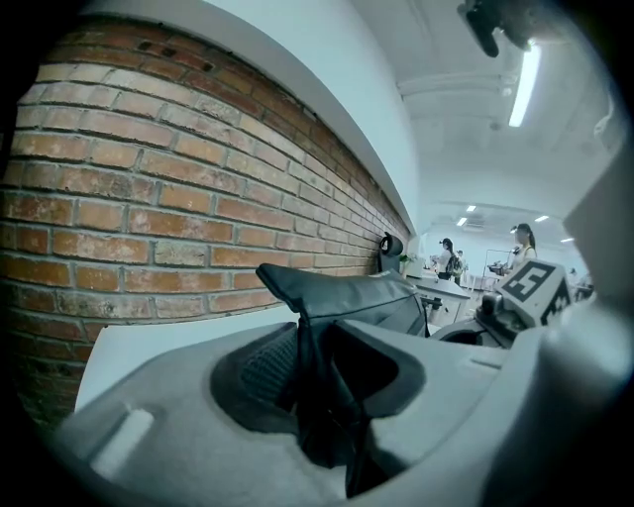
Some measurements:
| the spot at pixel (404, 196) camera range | 42.9 in |
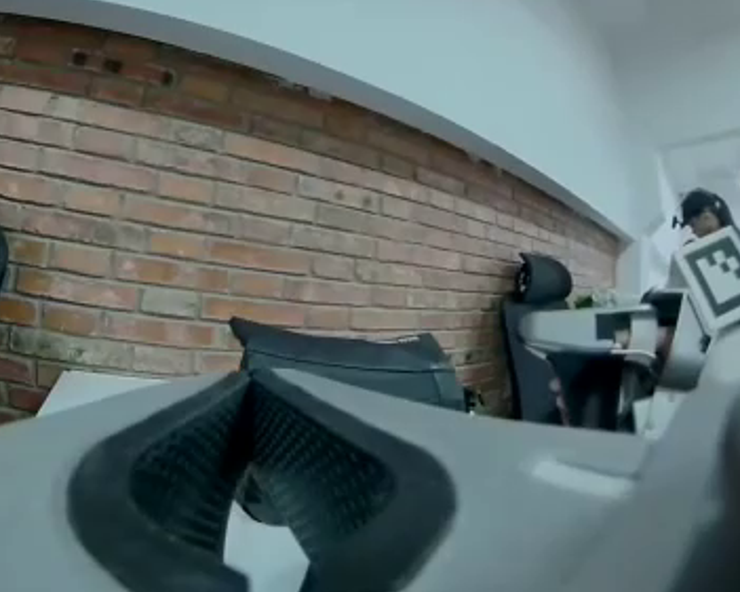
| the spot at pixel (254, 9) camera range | 16.1 in |
